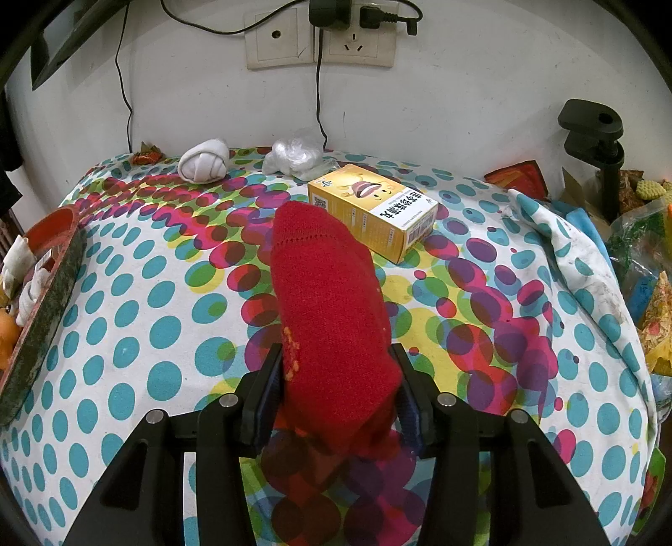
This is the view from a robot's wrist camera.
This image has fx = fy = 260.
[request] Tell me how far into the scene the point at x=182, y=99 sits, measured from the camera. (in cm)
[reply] About 24.8 cm.
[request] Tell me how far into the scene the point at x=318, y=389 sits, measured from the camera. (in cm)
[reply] About 7.9 cm.
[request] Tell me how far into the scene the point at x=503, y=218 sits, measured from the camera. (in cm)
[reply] About 20.8 cm.
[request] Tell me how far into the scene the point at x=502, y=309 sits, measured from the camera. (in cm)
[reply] About 14.4 cm.
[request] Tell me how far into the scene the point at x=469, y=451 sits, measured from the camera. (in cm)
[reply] About 5.1 cm.
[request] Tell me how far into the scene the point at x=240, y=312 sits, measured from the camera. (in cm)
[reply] About 14.4 cm.
